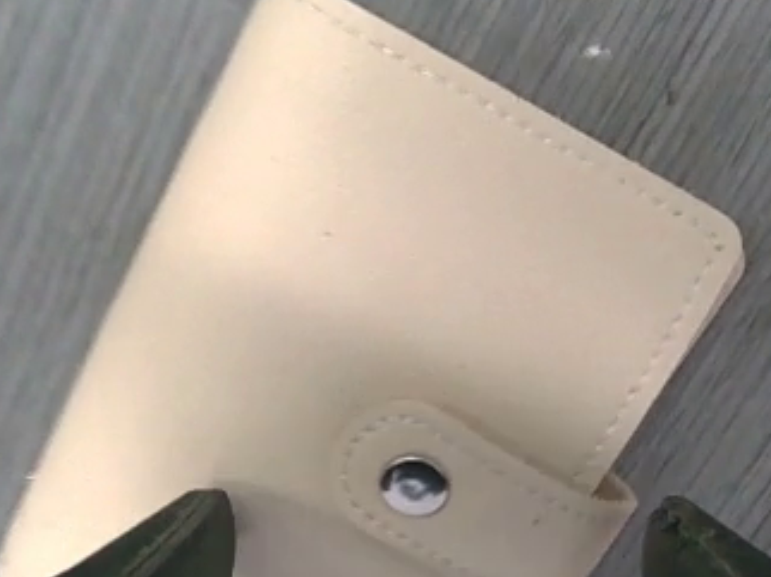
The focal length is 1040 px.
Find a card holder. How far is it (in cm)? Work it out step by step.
Pixel: (422, 293)
Opposite edges: (127, 273), (624, 521)
Size in the image = sqrt((624 - 127)^2 + (521 - 273)^2) = 555 px
Actual size: about 7.9 cm
Distance from the camera = focal length * actual size / size in the image = 1040 * 7.9 / 555 = 14.8 cm
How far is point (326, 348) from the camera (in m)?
0.142
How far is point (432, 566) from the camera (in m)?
0.150
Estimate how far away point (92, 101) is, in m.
0.152
